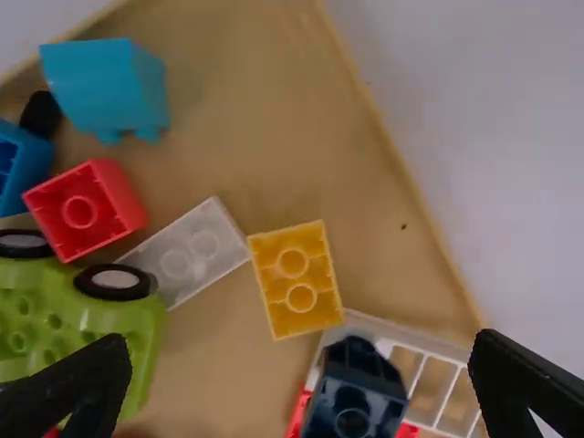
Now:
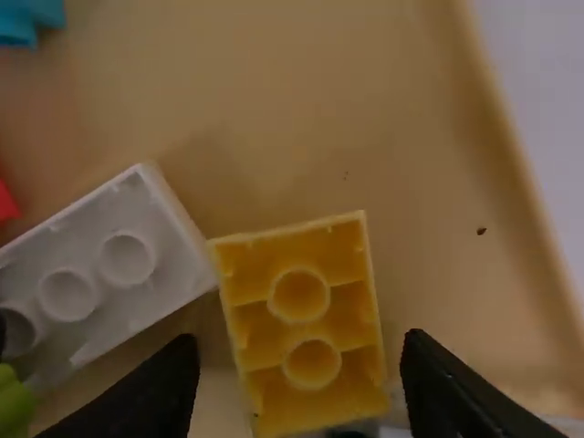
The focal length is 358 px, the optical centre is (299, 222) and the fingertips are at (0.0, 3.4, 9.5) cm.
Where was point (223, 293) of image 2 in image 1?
[253, 263]
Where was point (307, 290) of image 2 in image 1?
[296, 260]
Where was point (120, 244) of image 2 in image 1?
[201, 238]
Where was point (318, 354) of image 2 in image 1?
[304, 294]
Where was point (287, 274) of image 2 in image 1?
[286, 252]
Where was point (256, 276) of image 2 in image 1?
[270, 254]
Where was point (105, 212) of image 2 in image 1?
[193, 222]
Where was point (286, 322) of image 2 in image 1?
[286, 277]
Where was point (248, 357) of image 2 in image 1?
[269, 296]
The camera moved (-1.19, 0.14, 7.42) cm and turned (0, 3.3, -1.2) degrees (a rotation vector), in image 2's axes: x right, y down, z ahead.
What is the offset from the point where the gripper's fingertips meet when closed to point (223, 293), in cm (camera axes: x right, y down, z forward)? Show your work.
In image 1: (253, 263)
Lens distortion: small
With the camera's turn undone = (253, 263) rotated by (0, -3.3, 1.2) degrees = (231, 262)
Parallax in y = 262 - 293 = -31 px
Pixels from centre = 262 - 222 = 40 px
Depth = (focal length * move down - pixels from centre * move ahead) / parallax = (358 * 0.14 - 40 * 7.42) / (-31) = (50.12 - 296.8) / (-31) = -246.68 / (-31) = 8.0 cm
Right of the camera = (x - centre x) * depth / focal length = (223 - 299) * 8.0 / 358 = -1.7 cm
Down from the camera = (y - centre y) * depth / focal length = (293 - 222) * 8.0 / 358 = 1.6 cm
From the fingertips = (right, down, depth) - fingertips = (-1.7, 1.6, 8.0) - (0.0, 3.4, 9.5) = (-1.7, -1.8, -1.5) cm
Is that point where the fingertips would close? no
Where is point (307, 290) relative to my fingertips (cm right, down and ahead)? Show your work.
In image 1: (296, 260)
Lens distortion: small
With the camera's turn undone = (296, 260) rotated by (0, -3.3, 1.2) degrees = (275, 260)
Parallax in x = 275 - 307 = -32 px
Pixels from centre = 275 - 299 = -24 px
Depth = (focal length * move right - pixels from centre * move ahead) / parallax = (358 * (-1.19) - (-24) * 7.42) / (-32) = (-426.02 - (-178.08)) / (-32) = -247.94 / (-32) = 7.7 cm
Right of the camera = (x - centre x) * depth / focal length = (307 - 299) * 7.7 / 358 = 0.2 cm
Down from the camera = (y - centre y) * depth / focal length = (290 - 222) * 7.7 / 358 = 1.5 cm
From the fingertips = (right, down, depth) - fingertips = (0.2, 1.5, 7.7) - (0.0, 3.4, 9.5) = (0.2, -1.9, -1.8) cm
Is that point where the fingertips would close? no
